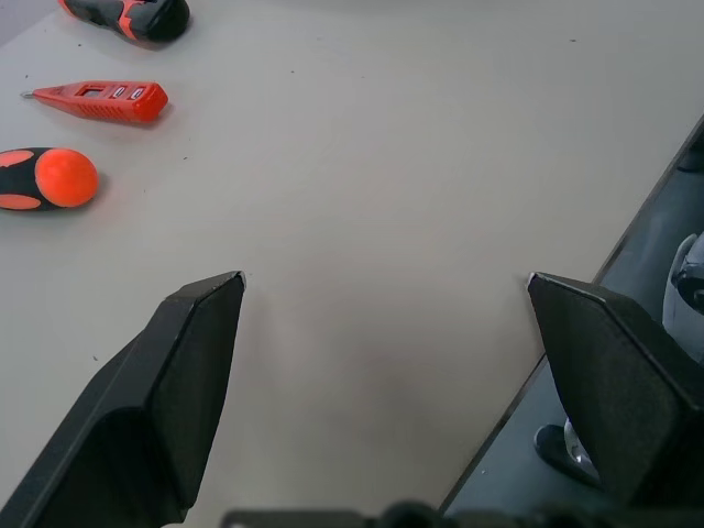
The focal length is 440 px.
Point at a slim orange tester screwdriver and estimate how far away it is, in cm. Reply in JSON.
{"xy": [128, 101], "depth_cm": 17.5}
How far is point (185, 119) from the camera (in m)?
0.180
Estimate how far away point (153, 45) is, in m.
0.222
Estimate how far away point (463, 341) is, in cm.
10.3
